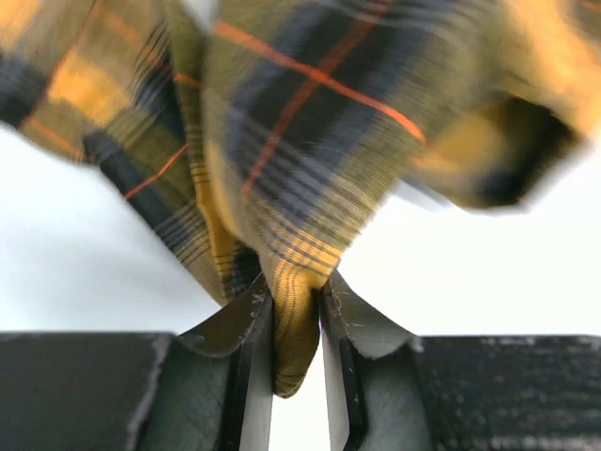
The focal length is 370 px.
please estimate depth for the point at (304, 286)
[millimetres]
111
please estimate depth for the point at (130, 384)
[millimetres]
33
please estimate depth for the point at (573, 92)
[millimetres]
139
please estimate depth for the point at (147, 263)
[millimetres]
198
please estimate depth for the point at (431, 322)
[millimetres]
217
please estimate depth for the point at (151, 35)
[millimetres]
178
